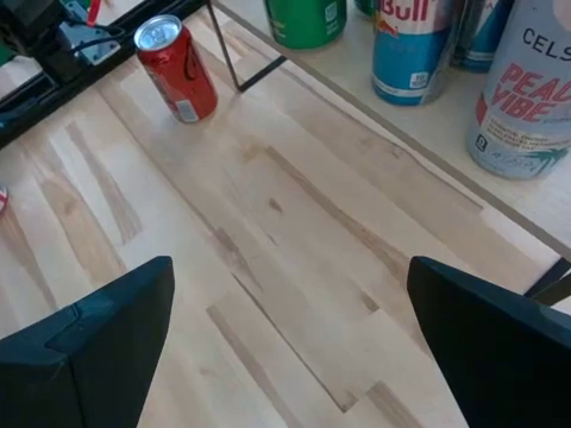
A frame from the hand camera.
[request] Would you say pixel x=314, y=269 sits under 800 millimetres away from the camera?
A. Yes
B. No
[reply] A.
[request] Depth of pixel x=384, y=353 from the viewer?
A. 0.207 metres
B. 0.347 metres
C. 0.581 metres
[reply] B.
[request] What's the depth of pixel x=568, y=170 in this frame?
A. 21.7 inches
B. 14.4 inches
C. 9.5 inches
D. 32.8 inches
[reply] C.
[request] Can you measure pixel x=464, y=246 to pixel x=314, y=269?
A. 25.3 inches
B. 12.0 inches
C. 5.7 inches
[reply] C.
